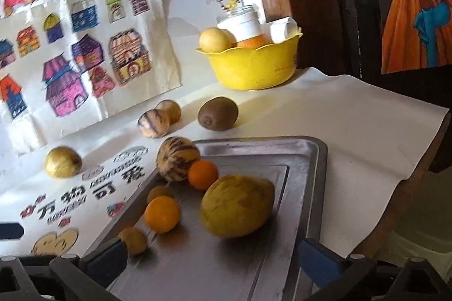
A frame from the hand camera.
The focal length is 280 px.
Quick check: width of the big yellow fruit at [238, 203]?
Somewhere near 6 centimetres.
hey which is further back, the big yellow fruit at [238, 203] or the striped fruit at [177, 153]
The more distant is the striped fruit.
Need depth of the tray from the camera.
Somewhere near 22 centimetres.
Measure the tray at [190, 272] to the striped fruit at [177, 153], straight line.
It comes to 13 centimetres.
